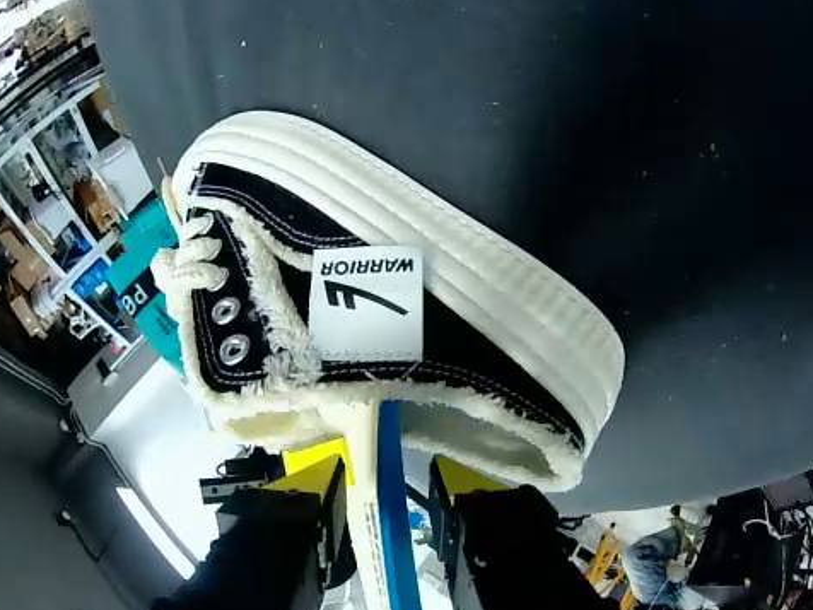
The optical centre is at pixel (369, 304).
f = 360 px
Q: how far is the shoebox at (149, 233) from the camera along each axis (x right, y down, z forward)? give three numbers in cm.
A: (-37.4, -13.9, 48.3)
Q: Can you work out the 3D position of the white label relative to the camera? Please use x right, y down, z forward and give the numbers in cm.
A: (-0.4, -0.8, 10.2)
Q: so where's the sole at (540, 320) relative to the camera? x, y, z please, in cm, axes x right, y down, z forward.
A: (4.3, 0.0, 9.1)
